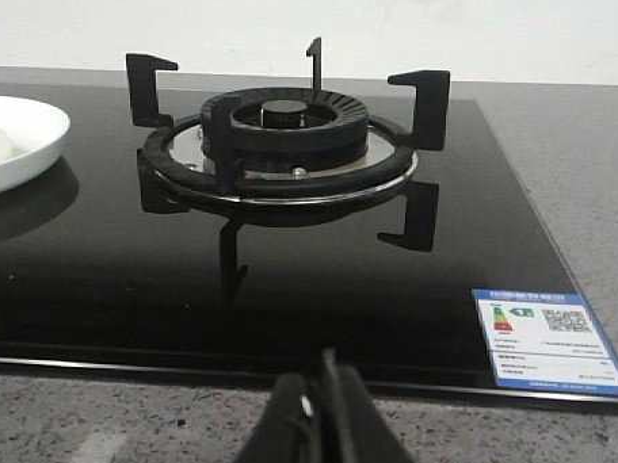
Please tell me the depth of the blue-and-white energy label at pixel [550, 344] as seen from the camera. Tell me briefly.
25.2 cm.
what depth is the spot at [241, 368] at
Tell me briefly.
Its depth is about 23.9 cm.
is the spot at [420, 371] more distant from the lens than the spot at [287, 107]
nope
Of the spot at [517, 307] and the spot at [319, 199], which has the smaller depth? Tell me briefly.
The spot at [517, 307] is nearer.
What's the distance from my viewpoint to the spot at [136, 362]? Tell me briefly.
Depth: 24.3 cm.
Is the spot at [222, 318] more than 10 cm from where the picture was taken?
yep
